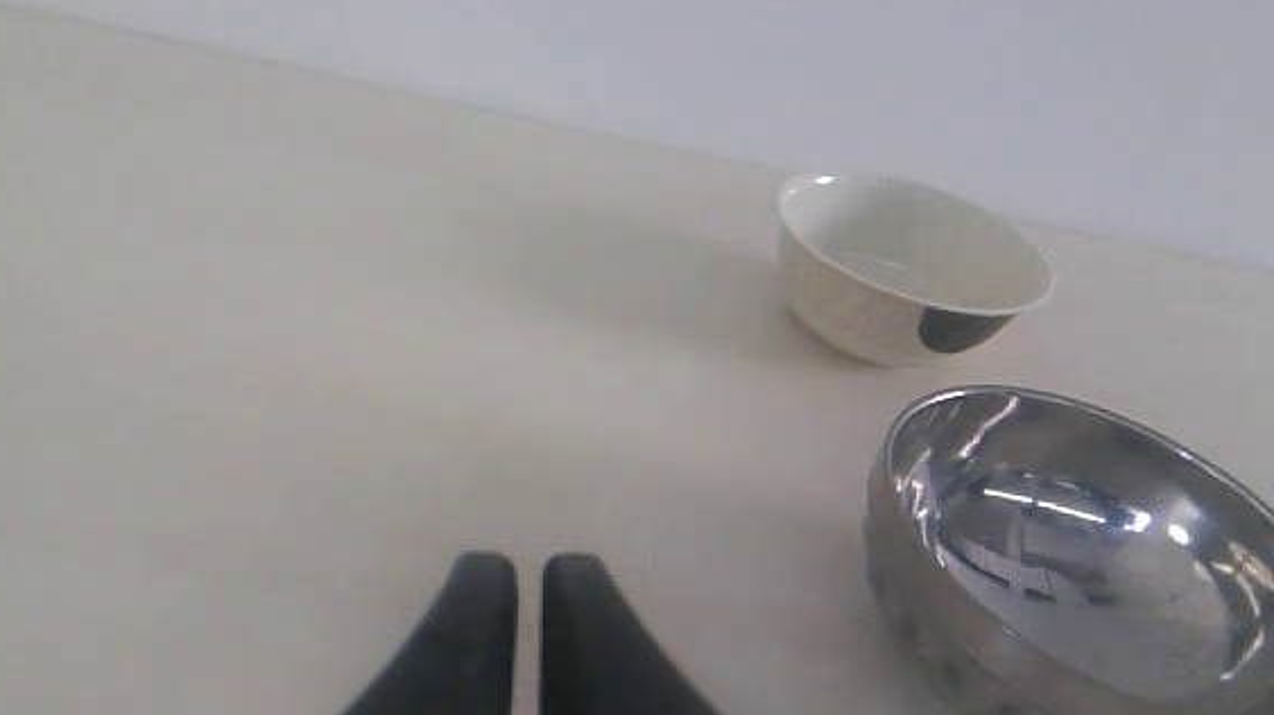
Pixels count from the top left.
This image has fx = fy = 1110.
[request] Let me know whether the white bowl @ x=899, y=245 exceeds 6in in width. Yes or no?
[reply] No
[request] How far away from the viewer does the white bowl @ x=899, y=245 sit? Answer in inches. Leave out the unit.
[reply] 21.5
